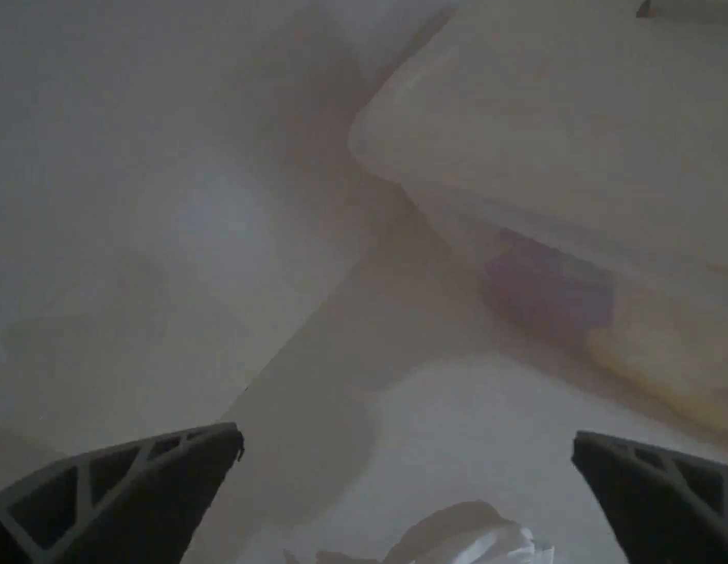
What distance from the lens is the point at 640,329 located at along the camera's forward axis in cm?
30.2

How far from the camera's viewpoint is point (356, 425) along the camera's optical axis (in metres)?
0.492

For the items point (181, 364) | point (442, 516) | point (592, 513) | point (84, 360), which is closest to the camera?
point (592, 513)

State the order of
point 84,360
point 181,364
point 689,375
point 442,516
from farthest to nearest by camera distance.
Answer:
1. point 181,364
2. point 84,360
3. point 442,516
4. point 689,375

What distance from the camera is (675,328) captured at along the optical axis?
271mm

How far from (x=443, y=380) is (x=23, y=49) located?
43.8cm

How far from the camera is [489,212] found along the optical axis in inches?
10.36

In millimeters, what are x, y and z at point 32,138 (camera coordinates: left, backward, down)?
(252, -365, -109)

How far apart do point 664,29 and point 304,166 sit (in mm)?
358

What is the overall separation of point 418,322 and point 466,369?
83mm

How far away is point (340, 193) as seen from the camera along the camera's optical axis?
566 millimetres

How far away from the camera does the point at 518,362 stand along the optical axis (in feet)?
1.461

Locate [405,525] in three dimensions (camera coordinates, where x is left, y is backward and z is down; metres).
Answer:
(-0.034, -0.411, 0.207)

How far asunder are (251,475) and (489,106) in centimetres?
43.1

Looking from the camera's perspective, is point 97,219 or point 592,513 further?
point 97,219

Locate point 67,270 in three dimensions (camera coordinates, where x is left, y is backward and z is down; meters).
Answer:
(0.252, -0.418, -0.010)

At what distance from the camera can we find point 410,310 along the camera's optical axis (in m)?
0.540

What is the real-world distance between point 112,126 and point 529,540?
0.451 m

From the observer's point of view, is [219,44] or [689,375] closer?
[689,375]

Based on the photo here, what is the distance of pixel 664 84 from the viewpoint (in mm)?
226

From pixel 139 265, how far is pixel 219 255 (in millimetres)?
77

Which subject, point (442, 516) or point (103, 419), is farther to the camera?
point (103, 419)

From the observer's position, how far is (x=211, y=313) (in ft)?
1.719
